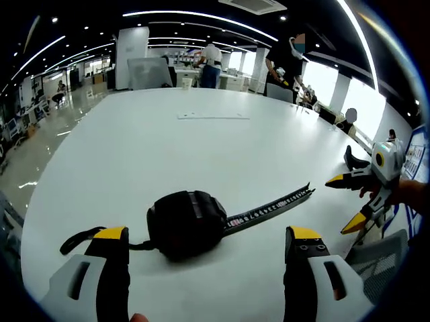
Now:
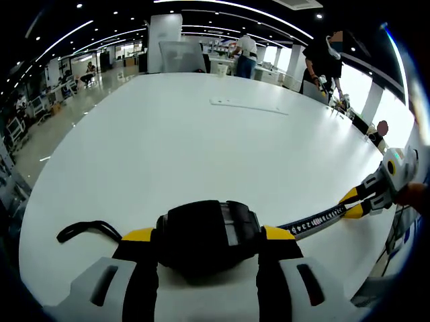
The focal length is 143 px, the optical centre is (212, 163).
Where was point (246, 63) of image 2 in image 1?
[211, 72]
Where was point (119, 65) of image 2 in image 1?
[88, 82]
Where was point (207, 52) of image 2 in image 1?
[173, 64]
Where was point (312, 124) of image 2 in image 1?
[275, 123]
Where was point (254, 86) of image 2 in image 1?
[218, 95]
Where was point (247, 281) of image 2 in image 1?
[229, 258]
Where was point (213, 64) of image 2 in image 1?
[179, 76]
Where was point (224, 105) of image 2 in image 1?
[190, 118]
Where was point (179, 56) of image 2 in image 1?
[146, 70]
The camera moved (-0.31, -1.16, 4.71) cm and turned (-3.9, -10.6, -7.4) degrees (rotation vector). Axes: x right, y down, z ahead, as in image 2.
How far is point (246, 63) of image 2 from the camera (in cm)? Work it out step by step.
Same point in image 1: (211, 72)
Lens distortion: too large to triangulate
Estimated depth ≈ 223.2 cm
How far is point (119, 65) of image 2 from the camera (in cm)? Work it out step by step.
Same point in image 1: (88, 82)
Lens distortion: too large to triangulate
Estimated depth ≈ 350.3 cm
